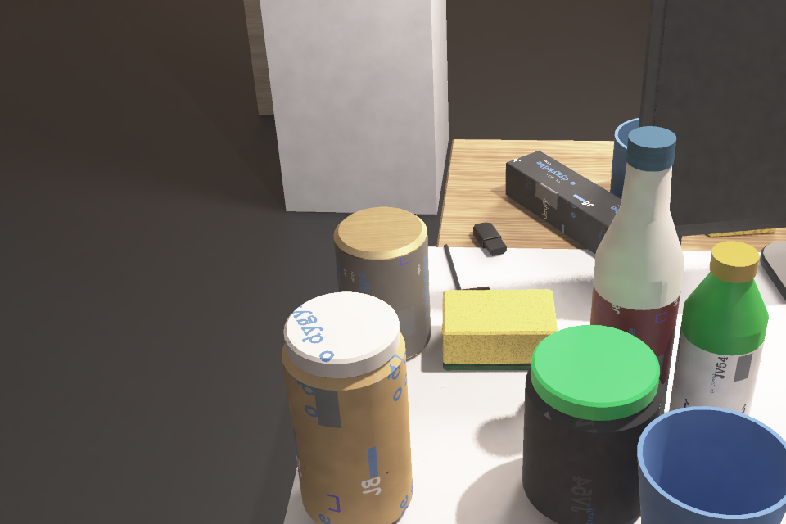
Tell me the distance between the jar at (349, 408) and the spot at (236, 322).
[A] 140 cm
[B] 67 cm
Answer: A
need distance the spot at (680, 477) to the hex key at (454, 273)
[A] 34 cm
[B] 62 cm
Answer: A
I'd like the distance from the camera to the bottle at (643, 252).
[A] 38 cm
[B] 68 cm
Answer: B
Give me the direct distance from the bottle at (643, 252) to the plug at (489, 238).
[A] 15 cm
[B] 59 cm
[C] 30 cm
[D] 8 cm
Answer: C
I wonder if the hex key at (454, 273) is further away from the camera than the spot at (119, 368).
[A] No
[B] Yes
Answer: A
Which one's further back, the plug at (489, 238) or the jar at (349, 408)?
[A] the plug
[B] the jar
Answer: A
